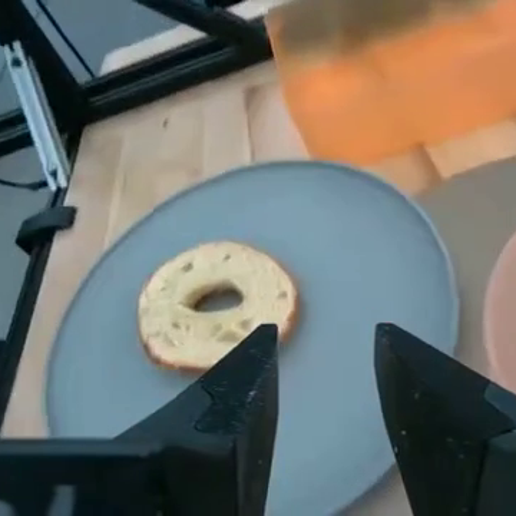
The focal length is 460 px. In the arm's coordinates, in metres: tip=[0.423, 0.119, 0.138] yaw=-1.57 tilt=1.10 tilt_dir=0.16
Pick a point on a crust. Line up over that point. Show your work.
Crust: pixel (158, 360)
Going straight down, the gripper lands at: (401, 493)
Offset right in the image ≈ -0.128 m
Offset up in the image ≈ 0.077 m
Image right, in the arm's axes = (cos(yaw), sin(yaw)) = (cos(-1.57), sin(-1.57)) = (0.001, -1.000)
Image up, in the arm's axes = (-sin(yaw), cos(yaw)) = (1.000, 0.001)
Move = offset right · image right + offset up · image up = -0.128 · (0.001, -1.000) + 0.077 · (1.000, 0.001) = (0.077, 0.128) m
New position = tip + move = (0.423, 0.119) + (0.077, 0.128) = (0.500, 0.247) m
Distance to move = √(0.077² + 0.128²) = 0.149 m
Lined up before moving (within 0.02 m)? 0.149 ≥ 0.02, so no
